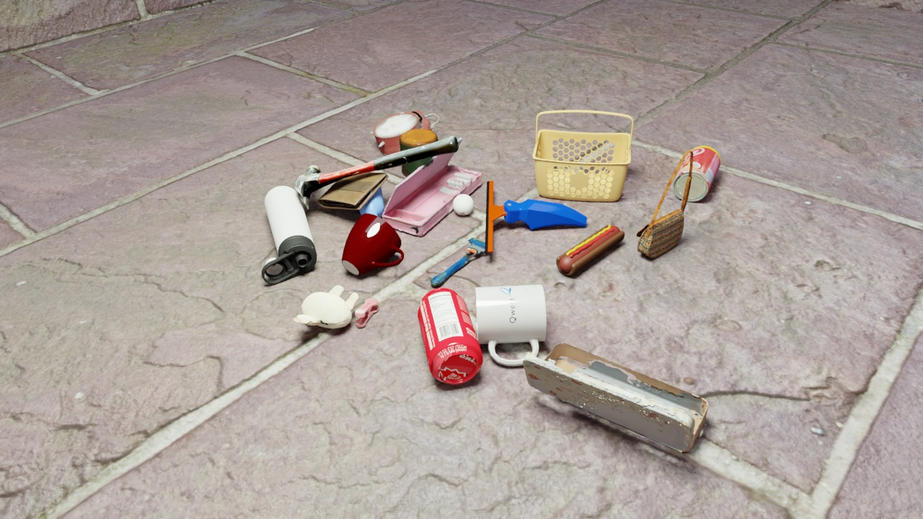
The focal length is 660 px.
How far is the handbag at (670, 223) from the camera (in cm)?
109.4
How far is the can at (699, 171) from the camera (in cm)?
129.9
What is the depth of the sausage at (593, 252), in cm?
113.1
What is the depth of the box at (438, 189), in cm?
128.1
